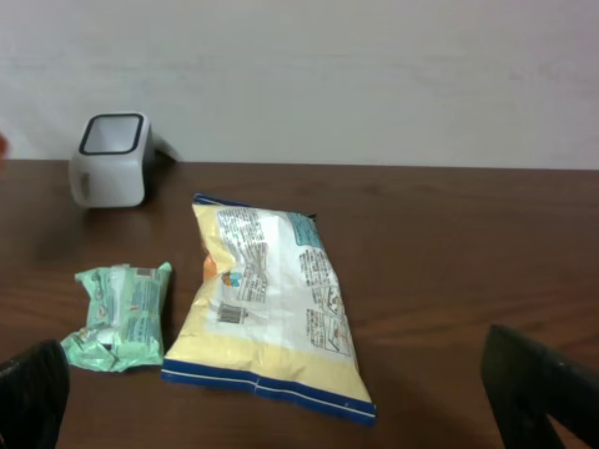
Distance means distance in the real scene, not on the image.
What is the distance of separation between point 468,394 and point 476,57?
16.97 inches

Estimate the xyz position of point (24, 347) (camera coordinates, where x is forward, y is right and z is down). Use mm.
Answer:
(296, -214, 96)

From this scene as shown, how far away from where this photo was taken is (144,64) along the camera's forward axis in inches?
21.35

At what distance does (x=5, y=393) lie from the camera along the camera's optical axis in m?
0.065

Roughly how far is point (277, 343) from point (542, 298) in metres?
0.255

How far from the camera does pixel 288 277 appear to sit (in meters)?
0.312

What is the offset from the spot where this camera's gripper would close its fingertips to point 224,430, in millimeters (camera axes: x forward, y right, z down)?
(154, -39, 94)

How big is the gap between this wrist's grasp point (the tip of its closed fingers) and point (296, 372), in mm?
158

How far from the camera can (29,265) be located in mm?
382

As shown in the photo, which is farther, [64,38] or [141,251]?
[64,38]

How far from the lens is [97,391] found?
0.268 meters

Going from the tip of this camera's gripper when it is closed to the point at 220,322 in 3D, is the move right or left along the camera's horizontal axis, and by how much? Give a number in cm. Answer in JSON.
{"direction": "left", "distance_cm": 4.2}

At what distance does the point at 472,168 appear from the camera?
606mm

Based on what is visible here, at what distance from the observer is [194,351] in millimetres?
233

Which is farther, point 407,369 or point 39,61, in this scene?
point 39,61

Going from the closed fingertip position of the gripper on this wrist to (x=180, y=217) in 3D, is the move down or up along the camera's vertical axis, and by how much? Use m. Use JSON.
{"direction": "up", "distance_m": 0.043}

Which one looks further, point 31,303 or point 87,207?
point 87,207

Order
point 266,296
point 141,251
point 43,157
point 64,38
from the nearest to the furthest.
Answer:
point 266,296, point 141,251, point 64,38, point 43,157

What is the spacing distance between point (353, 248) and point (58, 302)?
0.285 metres

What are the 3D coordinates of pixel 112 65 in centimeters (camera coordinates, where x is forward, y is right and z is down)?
(54.3, -26.1, -22.3)

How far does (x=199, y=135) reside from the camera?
595 mm

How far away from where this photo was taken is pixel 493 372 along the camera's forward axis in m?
0.090

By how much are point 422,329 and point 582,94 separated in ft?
1.444

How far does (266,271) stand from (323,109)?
32.8 centimetres

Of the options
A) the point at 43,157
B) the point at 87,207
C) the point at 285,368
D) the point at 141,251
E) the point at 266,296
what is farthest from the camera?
the point at 43,157

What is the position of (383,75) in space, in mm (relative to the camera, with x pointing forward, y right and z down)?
(548, 111, -198)

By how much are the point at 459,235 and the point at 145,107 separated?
1.491ft
